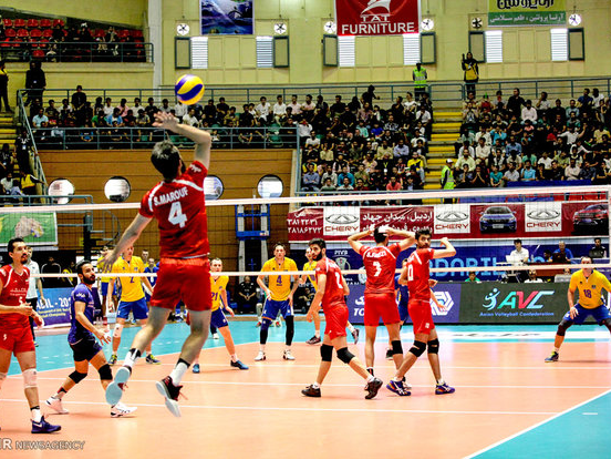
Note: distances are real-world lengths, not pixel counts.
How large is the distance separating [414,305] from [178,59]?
81.9 feet

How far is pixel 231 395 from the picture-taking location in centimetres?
1162

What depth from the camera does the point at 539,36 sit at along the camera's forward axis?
1337 inches

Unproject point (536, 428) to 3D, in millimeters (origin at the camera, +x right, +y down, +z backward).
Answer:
(2442, 2103, -8882)

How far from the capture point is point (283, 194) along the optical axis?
2780cm

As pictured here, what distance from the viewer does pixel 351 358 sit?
10986 millimetres

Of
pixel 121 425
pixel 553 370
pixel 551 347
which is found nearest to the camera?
pixel 121 425

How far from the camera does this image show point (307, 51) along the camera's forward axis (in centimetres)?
3431

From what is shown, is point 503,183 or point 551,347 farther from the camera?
point 503,183

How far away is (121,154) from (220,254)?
18.1 ft

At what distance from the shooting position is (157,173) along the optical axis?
2832 cm

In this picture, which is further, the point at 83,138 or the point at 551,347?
the point at 83,138

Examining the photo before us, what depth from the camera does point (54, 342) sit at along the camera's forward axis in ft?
65.6

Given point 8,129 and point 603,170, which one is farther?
point 8,129

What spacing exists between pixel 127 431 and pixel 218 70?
26.7 metres

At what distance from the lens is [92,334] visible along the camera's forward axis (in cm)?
1024

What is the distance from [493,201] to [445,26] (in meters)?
12.2

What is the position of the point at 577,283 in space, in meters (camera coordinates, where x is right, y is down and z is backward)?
(4.70, 0.93, -14.51)

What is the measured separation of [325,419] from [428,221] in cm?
1398

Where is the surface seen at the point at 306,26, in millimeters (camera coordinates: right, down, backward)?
(22, -8325, -34375)

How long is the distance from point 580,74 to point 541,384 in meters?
24.5

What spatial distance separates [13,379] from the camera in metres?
13.9

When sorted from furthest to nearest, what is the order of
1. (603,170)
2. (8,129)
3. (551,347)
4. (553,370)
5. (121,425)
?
(8,129) > (603,170) > (551,347) > (553,370) > (121,425)
